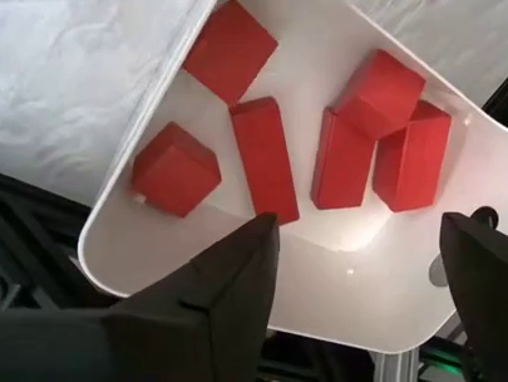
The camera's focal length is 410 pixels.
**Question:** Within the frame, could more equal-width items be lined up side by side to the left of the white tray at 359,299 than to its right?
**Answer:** Yes

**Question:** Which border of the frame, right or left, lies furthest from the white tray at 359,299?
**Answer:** Left

